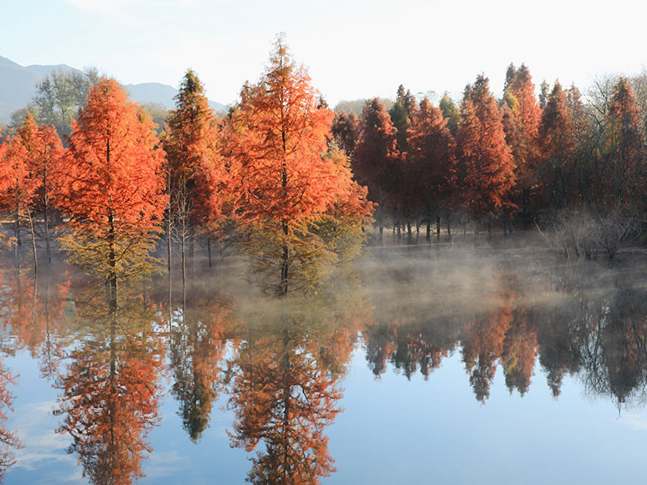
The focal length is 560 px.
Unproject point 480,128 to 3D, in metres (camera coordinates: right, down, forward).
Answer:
(12.32, -8.93, 44.55)

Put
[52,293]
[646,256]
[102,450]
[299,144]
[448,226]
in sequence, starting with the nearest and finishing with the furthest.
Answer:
[102,450], [299,144], [52,293], [646,256], [448,226]

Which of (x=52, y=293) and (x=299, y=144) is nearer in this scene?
(x=299, y=144)

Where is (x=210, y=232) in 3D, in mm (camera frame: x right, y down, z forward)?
(-7306, -662, 36247)

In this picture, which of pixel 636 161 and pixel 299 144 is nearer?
pixel 299 144

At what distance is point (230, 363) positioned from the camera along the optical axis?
15.8 m

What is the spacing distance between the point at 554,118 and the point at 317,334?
37.8 m

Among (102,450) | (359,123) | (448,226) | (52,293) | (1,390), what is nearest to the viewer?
(102,450)

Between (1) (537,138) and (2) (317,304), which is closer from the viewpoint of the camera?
(2) (317,304)

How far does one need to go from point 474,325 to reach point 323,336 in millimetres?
5239

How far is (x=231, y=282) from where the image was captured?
3141 centimetres

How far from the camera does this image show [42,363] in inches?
627

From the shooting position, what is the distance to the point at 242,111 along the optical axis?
24.6 metres

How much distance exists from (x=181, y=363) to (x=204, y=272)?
20311 mm

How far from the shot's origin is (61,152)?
36.8 meters

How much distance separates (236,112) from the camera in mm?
26866

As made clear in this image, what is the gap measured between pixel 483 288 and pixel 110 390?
60.1 feet

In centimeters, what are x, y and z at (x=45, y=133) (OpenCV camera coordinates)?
(-2035, -803, 4101)

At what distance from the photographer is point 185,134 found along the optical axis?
38.1 meters

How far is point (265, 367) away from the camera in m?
15.4

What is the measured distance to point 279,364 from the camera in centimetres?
1560

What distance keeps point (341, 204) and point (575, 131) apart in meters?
23.2

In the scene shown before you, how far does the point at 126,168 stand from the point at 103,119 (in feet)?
7.24
